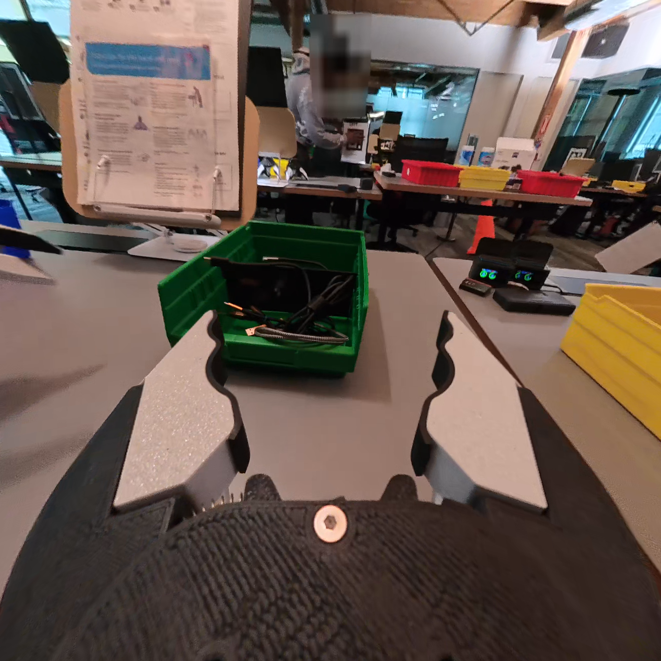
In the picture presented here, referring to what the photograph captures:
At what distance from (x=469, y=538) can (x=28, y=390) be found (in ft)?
1.340

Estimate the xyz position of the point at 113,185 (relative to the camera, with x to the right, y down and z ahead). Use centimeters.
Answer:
(-38.5, -25.8, 49.3)

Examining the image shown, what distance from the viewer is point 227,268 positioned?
0.396 meters

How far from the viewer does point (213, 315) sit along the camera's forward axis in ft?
0.391

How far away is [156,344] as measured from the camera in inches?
14.09

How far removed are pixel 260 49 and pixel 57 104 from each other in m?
1.216

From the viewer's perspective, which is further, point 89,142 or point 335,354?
point 89,142

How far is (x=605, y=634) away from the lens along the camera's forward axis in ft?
0.135

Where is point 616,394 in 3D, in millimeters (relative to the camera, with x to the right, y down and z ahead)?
(350, 78, 340)

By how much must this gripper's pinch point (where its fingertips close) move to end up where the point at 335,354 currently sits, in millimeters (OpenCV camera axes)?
(5, 39, 135)

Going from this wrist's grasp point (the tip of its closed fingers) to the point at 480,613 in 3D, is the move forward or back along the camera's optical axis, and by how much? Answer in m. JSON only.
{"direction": "back", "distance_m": 0.112}

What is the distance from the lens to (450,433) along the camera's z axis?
0.070 meters

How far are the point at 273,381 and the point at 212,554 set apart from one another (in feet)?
0.916

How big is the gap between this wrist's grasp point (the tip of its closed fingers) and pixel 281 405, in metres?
0.176

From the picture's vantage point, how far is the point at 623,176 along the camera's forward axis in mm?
4025

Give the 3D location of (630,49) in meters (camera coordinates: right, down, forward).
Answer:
(4.968, -4.661, 4.592)

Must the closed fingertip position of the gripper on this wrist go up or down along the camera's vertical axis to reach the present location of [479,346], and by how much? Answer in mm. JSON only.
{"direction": "down", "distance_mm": 20}

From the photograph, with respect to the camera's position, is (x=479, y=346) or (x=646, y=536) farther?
(x=646, y=536)

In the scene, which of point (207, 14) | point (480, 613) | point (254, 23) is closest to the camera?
point (480, 613)

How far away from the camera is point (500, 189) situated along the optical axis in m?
1.691

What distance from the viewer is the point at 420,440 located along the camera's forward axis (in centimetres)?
7.2

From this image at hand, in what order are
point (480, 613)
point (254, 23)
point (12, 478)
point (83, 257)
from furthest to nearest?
point (254, 23), point (83, 257), point (12, 478), point (480, 613)

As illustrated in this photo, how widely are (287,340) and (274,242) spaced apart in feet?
0.928

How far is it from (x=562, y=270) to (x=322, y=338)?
30.18 inches

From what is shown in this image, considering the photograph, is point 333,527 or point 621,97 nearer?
point 333,527

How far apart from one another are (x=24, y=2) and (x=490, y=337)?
8.752 m

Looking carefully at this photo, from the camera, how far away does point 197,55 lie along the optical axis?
48.0cm
